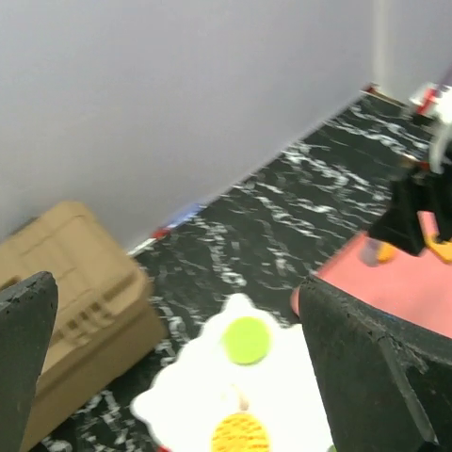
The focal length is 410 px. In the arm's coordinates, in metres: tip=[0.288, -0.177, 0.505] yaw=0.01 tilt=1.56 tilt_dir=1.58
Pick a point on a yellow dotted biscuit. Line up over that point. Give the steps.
Yellow dotted biscuit: pixel (241, 433)
Going straight down, the gripper lands at: (249, 430)
Offset right in the image ≈ -0.007 m
Offset up in the image ≈ -0.002 m
Image right, in the arm's axes = (cos(yaw), sin(yaw)) = (cos(0.01), sin(0.01)) = (1.000, 0.010)
Image up, in the arm's axes = (-sin(yaw), cos(yaw)) = (-0.010, 1.000)
Move = offset right · image right + offset up · image up = -0.007 · (1.000, 0.010) + (-0.002) · (-0.010, 1.000) = (-0.007, -0.002) m
Target = tip + move = (0.288, -0.177) + (-0.007, -0.002) = (0.281, -0.179) m
Distance to move = √((-0.007)² + (-0.002)²) = 0.007 m
Lined up to begin with (within 0.02 m)? 0.007 < 0.02, so yes
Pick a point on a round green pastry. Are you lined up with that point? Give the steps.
Round green pastry: pixel (247, 334)
Going straight down, the gripper lands at: (249, 430)
Offset right in the image ≈ 0.006 m
Offset up in the image ≈ 0.082 m
Image right, in the arm's axes = (cos(yaw), sin(yaw)) = (cos(0.01), sin(0.01)) = (1.000, 0.010)
Image up, in the arm's axes = (-sin(yaw), cos(yaw)) = (-0.010, 1.000)
Move = offset right · image right + offset up · image up = 0.006 · (1.000, 0.010) + 0.082 · (-0.010, 1.000) = (0.005, 0.082) m
Target = tip + move = (0.288, -0.177) + (0.005, 0.082) = (0.293, -0.095) m
Distance to move = √(0.005² + 0.082²) = 0.082 m
Lined up (within 0.02 m)? 0.082 ≥ 0.02, so no
